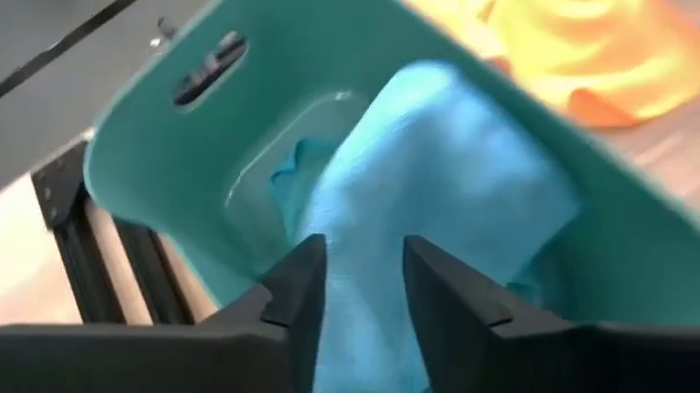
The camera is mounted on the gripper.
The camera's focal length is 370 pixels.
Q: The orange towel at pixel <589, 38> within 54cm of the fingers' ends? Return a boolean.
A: true
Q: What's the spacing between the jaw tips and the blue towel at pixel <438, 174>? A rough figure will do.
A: Looks like 0.06m.
